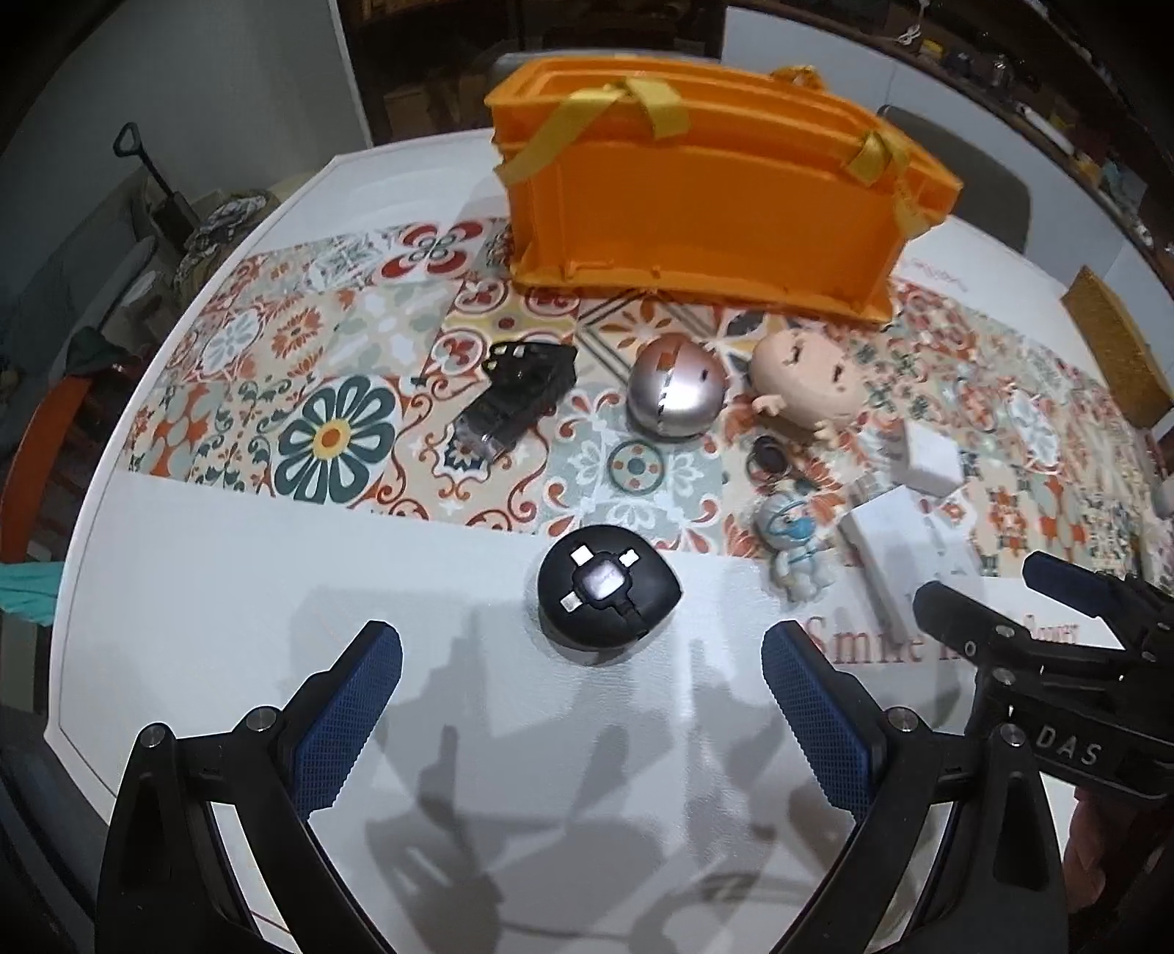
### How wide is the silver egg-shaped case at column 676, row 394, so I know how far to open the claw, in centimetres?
Approximately 5.1 cm.

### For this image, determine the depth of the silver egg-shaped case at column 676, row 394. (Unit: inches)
Approximately 8.6 in.

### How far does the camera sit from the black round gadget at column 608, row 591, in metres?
Approximately 0.179 m.

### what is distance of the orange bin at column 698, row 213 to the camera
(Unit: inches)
Approximately 9.0 in.

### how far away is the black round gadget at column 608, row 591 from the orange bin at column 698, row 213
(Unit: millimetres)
Approximately 226 mm.

